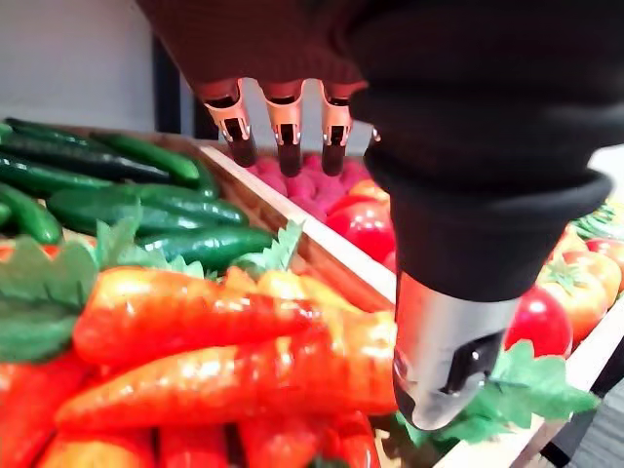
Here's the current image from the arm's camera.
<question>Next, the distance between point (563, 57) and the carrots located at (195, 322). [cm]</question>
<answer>14.7 centimeters</answer>
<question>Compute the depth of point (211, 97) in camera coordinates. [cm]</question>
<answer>10.7 centimeters</answer>
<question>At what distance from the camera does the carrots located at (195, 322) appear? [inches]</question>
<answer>5.4 inches</answer>
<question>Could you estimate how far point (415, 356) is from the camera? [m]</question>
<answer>0.092 meters</answer>
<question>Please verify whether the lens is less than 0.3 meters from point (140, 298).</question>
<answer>yep</answer>
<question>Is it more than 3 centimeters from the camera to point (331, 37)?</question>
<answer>yep</answer>
